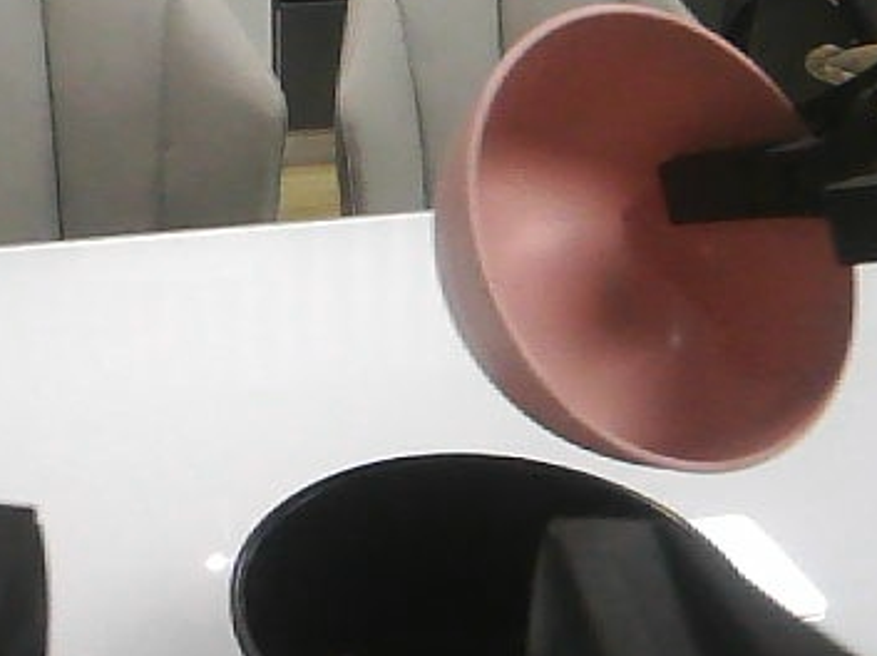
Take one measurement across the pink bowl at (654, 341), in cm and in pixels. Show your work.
Actual size ≈ 13.1 cm
Edge pixels: (559, 16), (710, 469)
Size in pixels = sqrt((710 - 559)^2 + (469 - 16)^2) = 478 px
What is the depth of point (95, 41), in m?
1.366
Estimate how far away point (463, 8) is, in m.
1.424
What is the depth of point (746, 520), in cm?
58.3
